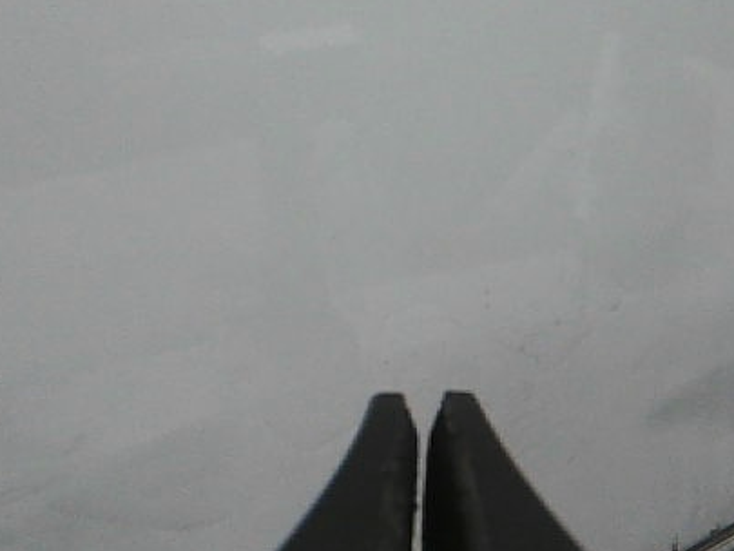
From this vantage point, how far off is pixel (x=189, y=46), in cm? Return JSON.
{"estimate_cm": 20.2}
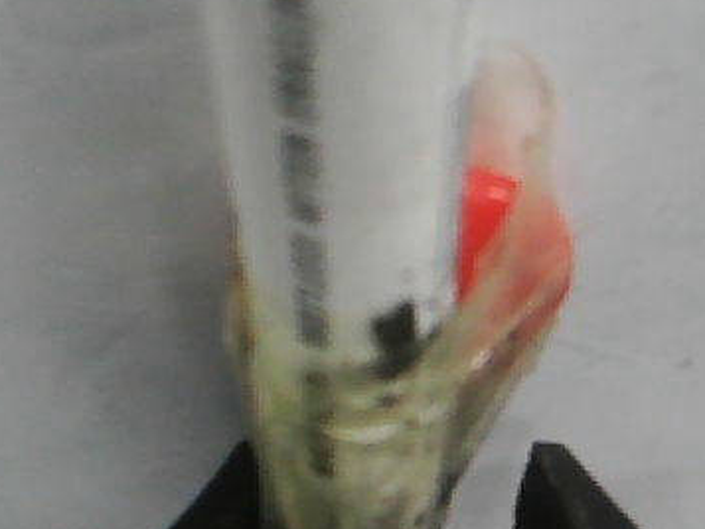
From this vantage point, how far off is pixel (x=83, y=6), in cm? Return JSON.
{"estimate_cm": 7.4}
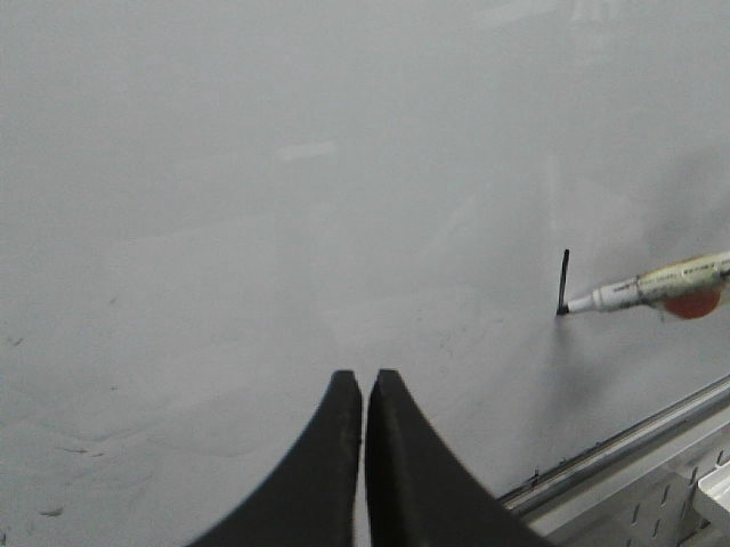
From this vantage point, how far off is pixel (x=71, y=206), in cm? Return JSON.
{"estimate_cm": 18.3}
